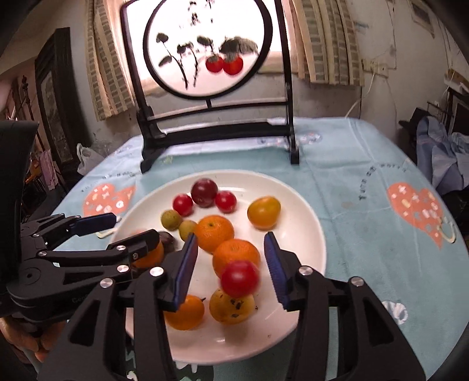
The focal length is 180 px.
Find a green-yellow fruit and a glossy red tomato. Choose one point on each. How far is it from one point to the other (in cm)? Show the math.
Green-yellow fruit: at (171, 219), depth ~ 22.2 cm
Glossy red tomato: at (183, 204), depth ~ 24.2 cm
Gap across the image ~ 2.1 cm
Depth gap = 24.2 - 22.2 = 2.0 cm
Straight-line distance = sqrt(gap across the image**2 + depth gap**2) = sqrt(2.1**2 + 2.0**2) = 2.9 cm
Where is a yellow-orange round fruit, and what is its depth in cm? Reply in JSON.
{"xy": [189, 315], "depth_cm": 12.1}
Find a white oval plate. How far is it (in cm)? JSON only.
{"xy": [214, 343], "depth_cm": 11.5}
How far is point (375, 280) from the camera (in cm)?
12.6
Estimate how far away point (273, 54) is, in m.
0.709
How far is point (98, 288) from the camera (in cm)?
5.6
